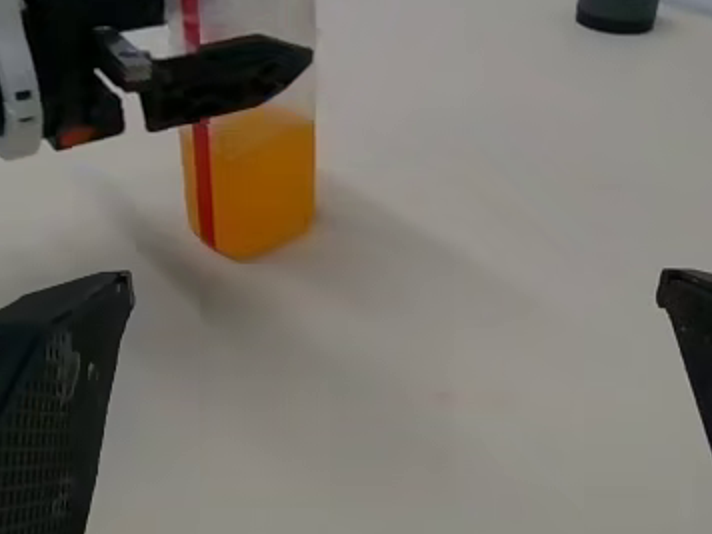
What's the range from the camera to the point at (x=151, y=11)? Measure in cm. 32.7 centimeters
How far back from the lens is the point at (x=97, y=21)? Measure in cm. 28.0 centimeters
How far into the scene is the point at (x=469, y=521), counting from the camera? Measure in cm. 25.7 centimeters
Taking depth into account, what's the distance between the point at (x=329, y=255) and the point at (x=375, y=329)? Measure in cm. 5.7 centimeters
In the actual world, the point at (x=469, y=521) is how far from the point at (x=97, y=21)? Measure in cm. 21.8 centimeters
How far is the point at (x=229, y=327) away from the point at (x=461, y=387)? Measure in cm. 9.8 centimeters
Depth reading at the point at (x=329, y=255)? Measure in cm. 37.6 centimeters
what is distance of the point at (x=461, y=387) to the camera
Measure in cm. 30.7 centimeters
